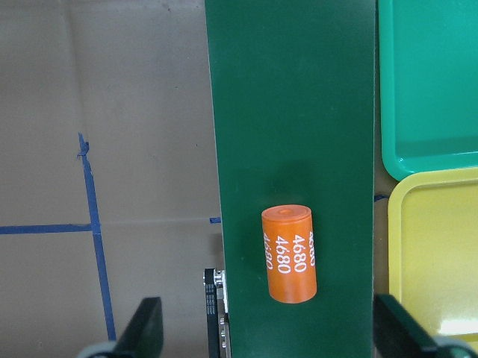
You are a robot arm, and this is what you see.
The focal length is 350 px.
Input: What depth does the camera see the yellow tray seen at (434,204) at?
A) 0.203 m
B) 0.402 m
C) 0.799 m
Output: B
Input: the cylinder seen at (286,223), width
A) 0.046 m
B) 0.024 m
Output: A
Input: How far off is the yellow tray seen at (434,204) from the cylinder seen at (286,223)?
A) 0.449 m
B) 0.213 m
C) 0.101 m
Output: B
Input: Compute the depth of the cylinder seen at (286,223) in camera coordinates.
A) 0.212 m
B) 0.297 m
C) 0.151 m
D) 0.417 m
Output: B
